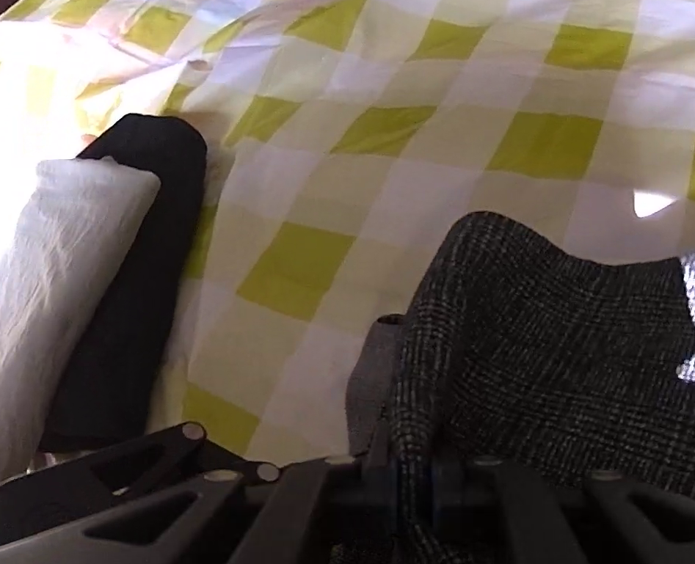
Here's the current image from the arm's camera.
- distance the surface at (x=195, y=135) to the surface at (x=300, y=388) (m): 0.226
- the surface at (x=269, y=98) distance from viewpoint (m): 0.423
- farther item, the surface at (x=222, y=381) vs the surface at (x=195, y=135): surface at (x=195, y=135)
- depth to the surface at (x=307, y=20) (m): 0.423
